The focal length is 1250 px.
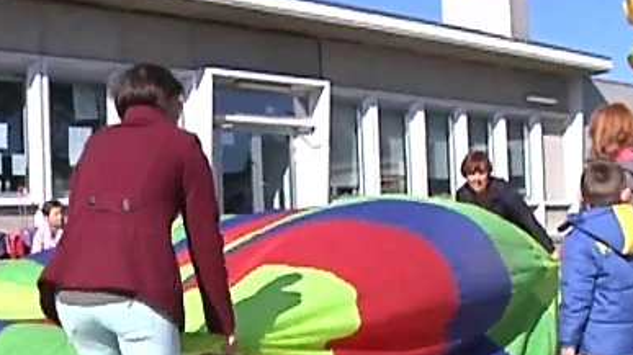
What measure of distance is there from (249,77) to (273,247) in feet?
34.9

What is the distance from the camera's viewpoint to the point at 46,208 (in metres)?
13.6

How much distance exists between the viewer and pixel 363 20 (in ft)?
60.9

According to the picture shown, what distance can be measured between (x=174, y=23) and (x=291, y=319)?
1108 cm

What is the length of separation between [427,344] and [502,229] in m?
1.40

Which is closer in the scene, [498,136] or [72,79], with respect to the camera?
[72,79]

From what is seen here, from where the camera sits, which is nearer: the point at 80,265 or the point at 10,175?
the point at 80,265

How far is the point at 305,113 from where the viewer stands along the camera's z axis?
18.6 m

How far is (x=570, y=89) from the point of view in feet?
81.0

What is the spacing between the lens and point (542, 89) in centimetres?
2388

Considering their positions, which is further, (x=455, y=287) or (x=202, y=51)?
(x=202, y=51)

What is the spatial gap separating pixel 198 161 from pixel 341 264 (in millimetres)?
2152

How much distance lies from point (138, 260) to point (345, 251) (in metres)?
2.53

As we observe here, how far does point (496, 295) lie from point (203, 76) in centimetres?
969

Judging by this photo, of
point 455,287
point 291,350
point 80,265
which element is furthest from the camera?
point 455,287

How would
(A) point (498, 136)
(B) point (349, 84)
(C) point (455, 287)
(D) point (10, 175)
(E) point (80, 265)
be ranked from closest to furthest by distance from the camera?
1. (E) point (80, 265)
2. (C) point (455, 287)
3. (D) point (10, 175)
4. (B) point (349, 84)
5. (A) point (498, 136)

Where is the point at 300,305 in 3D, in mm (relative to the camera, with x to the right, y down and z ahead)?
(-76, 596, 5824)

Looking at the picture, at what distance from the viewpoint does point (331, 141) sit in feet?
61.9

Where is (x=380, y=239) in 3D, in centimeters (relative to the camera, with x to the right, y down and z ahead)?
(35, 35, 696)

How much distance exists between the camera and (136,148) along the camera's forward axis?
14.5 ft

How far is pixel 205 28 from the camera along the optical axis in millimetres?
16747

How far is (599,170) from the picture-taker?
6180 mm

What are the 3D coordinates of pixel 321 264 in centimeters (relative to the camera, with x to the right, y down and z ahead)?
(2, 45, 644)
